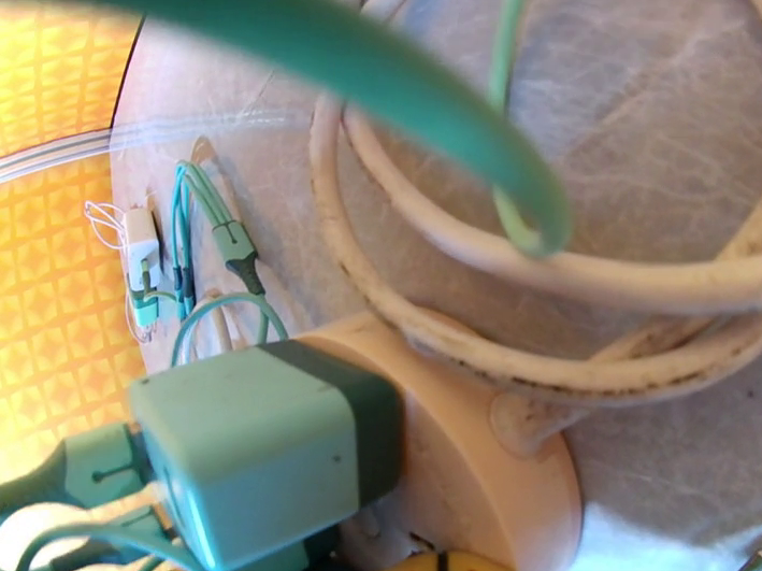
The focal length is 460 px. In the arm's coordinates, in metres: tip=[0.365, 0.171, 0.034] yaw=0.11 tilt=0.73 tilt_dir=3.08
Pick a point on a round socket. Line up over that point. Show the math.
Round socket: pixel (483, 459)
Going straight down, the gripper lands at: (527, 490)
Gap right in the picture ≈ 0.004 m
Gap up in the picture ≈ 0.028 m
Picture right, in the arm's axes = (cos(yaw), sin(yaw)) = (cos(0.11), sin(0.11)) = (0.994, 0.110)
Picture up, in the arm's axes = (-sin(yaw), cos(yaw)) = (-0.110, 0.994)
Move = gap right · picture right + gap up · picture up = 0.004 · (0.994, 0.110) + 0.028 · (-0.110, 0.994) = (0.001, 0.028) m
New position = tip + move = (0.365, 0.171) + (0.001, 0.028) = (0.366, 0.199) m
Length of the move = √(0.001² + 0.028²) = 0.028 m
Lined up to begin with (within 0.02 m)? 0.028 ≥ 0.02, so no
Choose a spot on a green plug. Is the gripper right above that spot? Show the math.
Green plug: pixel (248, 448)
Going straight down, the gripper lands at: (527, 490)
Gap right in the picture ≈ -0.014 m
Gap up in the picture ≈ 0.039 m
Picture right, in the arm's axes = (cos(yaw), sin(yaw)) = (cos(0.11), sin(0.11)) = (0.994, 0.110)
Picture up, in the arm's axes = (-sin(yaw), cos(yaw)) = (-0.110, 0.994)
Move = gap right · picture right + gap up · picture up = -0.014 · (0.994, 0.110) + 0.039 · (-0.110, 0.994) = (-0.018, 0.037) m
New position = tip + move = (0.365, 0.171) + (-0.018, 0.037) = (0.347, 0.208) m
Length of the move = √((-0.018)² + 0.037²) = 0.041 m
Lined up (within 0.02 m)? 0.041 ≥ 0.02, so no
